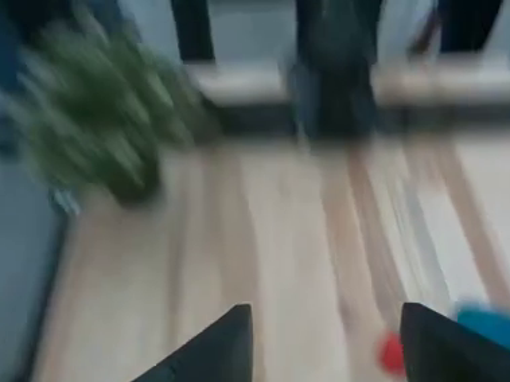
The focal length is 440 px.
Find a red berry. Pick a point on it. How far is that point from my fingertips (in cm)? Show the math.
Where the fingertips would meet: at (328, 319), depth ≈ 10.9 cm
Red berry: at (390, 355), depth ≈ 45.8 cm
Ahead = object depth - fingertip depth = 45.8 - 10.9 = 34.9 cm
Right of the fingertips ≈ 9.9 cm
Down from the fingertips ≈ 9.8 cm
Distance = √(ahead² + right² + down²) = √(34.9² + 9.9² + 9.8²) = 37.6 cm
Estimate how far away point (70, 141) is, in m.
0.415
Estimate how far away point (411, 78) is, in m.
0.734
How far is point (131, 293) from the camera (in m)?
0.500
